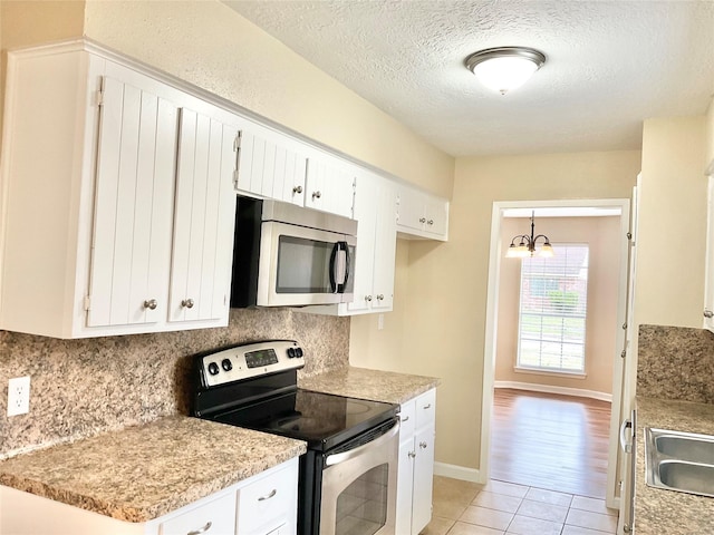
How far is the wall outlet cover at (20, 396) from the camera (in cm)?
175.8
